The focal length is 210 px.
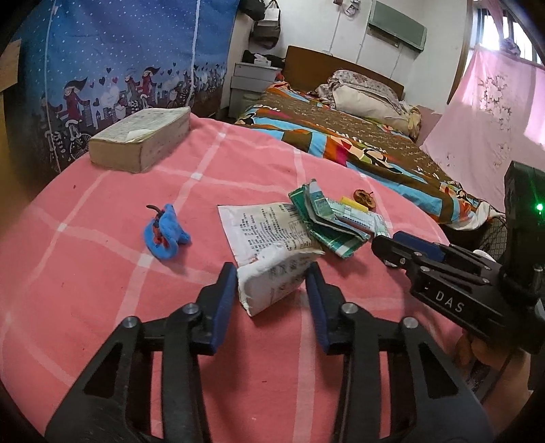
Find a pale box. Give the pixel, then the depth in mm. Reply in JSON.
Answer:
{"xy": [143, 136], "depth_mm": 171}

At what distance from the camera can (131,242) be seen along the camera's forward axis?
4.73 inches

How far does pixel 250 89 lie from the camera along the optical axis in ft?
5.528

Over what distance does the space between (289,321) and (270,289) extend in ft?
0.079

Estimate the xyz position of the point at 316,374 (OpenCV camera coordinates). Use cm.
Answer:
(2.6, 8.4, 8.7)

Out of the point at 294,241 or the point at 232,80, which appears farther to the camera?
the point at 232,80

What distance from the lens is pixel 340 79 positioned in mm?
1512

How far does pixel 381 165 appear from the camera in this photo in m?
0.585

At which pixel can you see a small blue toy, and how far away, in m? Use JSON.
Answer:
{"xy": [165, 232], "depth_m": 0.107}

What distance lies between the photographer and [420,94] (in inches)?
58.69

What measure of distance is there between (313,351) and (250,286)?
5.2 centimetres

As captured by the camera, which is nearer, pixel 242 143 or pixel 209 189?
pixel 209 189

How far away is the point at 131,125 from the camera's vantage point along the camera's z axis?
7.62 inches

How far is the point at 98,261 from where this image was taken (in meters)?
0.103

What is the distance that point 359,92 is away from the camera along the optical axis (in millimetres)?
1485

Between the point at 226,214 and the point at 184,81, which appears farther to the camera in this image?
the point at 184,81

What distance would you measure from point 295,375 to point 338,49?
259.0cm

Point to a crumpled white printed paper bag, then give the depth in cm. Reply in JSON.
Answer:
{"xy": [273, 276], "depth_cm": 10.1}

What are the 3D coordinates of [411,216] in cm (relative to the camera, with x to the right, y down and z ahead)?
(18.7, -0.2, 22.7)

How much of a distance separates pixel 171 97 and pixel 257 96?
3.751 ft

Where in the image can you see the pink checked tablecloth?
[85, 307]
